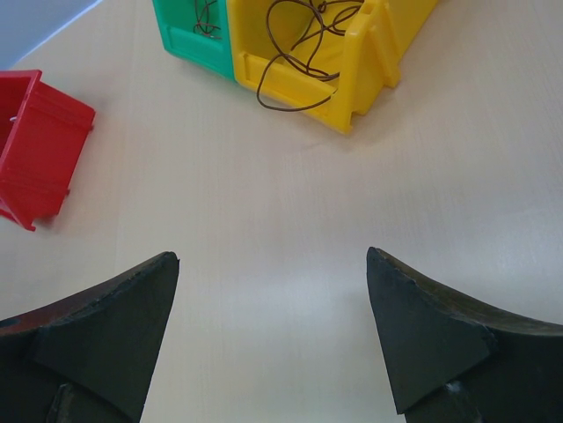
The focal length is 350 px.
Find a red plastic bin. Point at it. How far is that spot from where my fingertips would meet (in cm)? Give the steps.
Where the fingertips would meet: at (270, 259), depth ≈ 14.9 cm
Red plastic bin: at (46, 125), depth ≈ 40.7 cm
Ahead = object depth - fingertip depth = 40.7 - 14.9 = 25.8 cm
Right of the fingertips ≈ -27.5 cm
Down from the fingertips ≈ -12.4 cm
Straight-line distance = √(ahead² + right² + down²) = √(25.8² + (-27.5)² + (-12.4)²) = 39.7 cm
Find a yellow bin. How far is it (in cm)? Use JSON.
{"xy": [366, 56], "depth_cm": 22.1}
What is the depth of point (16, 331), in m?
0.065
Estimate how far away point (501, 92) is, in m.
0.226
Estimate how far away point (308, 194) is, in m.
0.274
